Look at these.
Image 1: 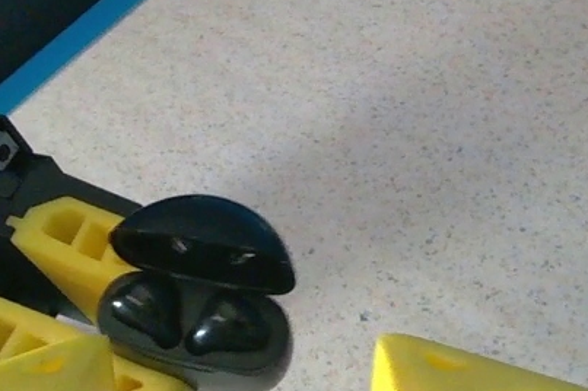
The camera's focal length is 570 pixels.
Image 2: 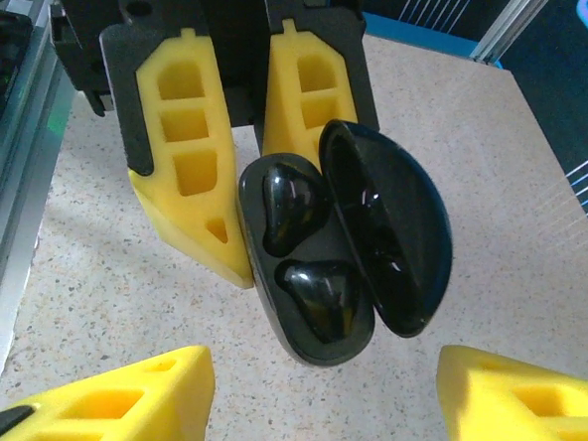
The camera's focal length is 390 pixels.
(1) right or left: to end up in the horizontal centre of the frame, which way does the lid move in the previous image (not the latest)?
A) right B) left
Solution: A
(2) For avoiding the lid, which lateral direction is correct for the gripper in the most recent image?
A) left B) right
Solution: A
